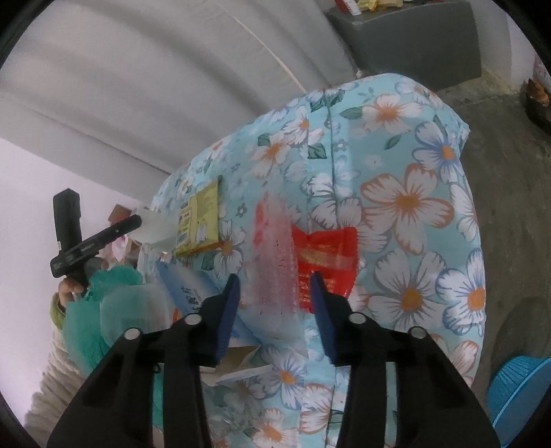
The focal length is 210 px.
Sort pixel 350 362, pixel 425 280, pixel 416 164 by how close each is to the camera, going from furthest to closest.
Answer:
pixel 416 164 → pixel 425 280 → pixel 350 362

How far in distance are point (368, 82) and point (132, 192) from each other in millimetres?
1402

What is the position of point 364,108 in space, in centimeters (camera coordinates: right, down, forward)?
(9.9, -13.4, 18.9)

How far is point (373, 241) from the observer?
0.152 m

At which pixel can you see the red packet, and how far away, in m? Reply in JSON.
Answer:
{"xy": [327, 258], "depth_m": 0.140}

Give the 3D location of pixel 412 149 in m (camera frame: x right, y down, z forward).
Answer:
(0.122, -0.072, 0.149)

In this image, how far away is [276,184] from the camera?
8.51 inches

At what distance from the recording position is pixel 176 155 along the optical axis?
47.66 inches

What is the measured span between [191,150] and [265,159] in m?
1.171

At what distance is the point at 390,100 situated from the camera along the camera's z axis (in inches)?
6.78

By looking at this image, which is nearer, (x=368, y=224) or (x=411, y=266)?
(x=411, y=266)

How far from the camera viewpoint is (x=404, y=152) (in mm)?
153

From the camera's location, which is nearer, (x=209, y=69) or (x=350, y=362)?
(x=350, y=362)

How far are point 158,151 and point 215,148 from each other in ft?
3.576

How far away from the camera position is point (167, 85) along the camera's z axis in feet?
2.519

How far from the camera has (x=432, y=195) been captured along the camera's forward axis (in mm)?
131

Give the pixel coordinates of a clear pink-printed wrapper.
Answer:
(272,247)

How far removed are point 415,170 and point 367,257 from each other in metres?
0.086

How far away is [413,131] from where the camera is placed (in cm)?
15.1
